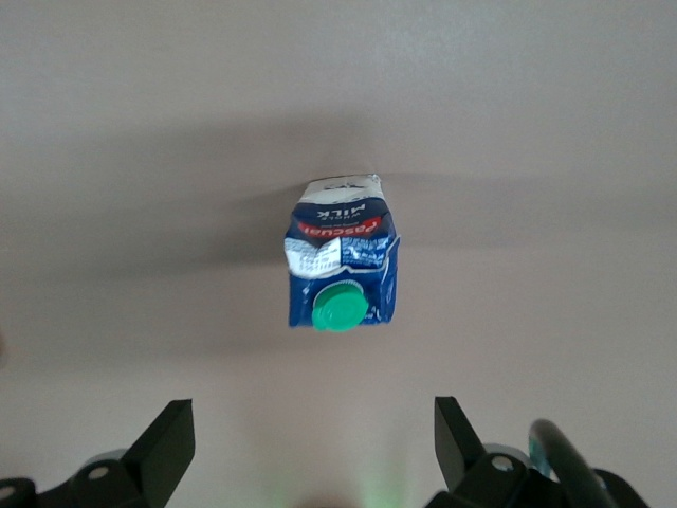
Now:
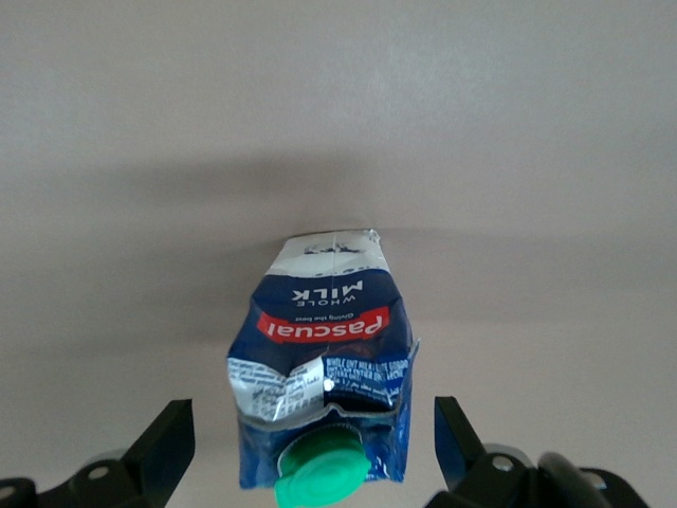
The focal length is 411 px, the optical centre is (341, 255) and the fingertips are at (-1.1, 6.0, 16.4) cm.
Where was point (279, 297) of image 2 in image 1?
[309, 215]
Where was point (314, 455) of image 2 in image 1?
[336, 294]
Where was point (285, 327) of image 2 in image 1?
[315, 230]
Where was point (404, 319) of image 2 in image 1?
[390, 221]
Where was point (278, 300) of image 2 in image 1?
[309, 216]
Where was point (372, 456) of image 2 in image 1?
[370, 305]
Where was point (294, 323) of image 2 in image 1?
[320, 228]
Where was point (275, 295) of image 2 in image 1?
[306, 214]
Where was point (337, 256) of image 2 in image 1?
[348, 191]
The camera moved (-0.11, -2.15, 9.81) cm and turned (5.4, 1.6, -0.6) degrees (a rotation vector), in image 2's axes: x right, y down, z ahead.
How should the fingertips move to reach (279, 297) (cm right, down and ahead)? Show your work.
Same point in image 1: (309, 215)
Lens distortion: small
Corrected for the turn = (309, 215) rotated by (-5.4, -1.6, 0.6) degrees = (298, 253)
Shift in y = 253 - 297 = -44 px
Pixels from centre = 253 - 255 = -2 px
Depth = (focal length × move down - pixels from centre × move ahead) / shift = (411 × (-2.15) - (-2) × 9.81) / (-44) = (-883.65 - (-19.62)) / (-44) = -864.03 / (-44) = 19.6 cm
Right of the camera = (x - centre x) × depth / focal length = (279 - 341) × 19.6 / 411 = -3.0 cm
Down from the camera = (y - centre y) × depth / focal length = (297 - 255) × 19.6 / 411 = 2.0 cm
From the fingertips = (right, down, depth) - fingertips = (-3.0, 2.0, 19.6) - (-1.1, 6.0, 16.4) = (-1.9, -4.0, 3.2) cm
Between the fingers? no
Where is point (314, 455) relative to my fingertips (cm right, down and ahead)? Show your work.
Same point in image 1: (336, 294)
Lens distortion: small
Corrected for the turn = (336, 294) rotated by (-5.4, -1.6, 0.6) degrees = (324, 333)
Shift in y = 333 - 455 = -122 px
Pixels from centre = 333 - 255 = 78 px
Depth = (focal length × move down - pixels from centre × move ahead) / shift = (411 × (-2.15) - 78 × 9.81) / (-122) = (-883.65 - 765.18) / (-122) = -1648.83 / (-122) = 13.5 cm
Right of the camera = (x - centre x) × depth / focal length = (314 - 341) × 13.5 / 411 = -0.9 cm
Down from the camera = (y - centre y) × depth / focal length = (455 - 255) × 13.5 / 411 = 6.6 cm
From the fingertips = (right, down, depth) - fingertips = (-0.9, 6.6, 13.5) - (-1.1, 6.0, 16.4) = (0.2, 0.6, -2.9) cm
Between the fingers? maybe
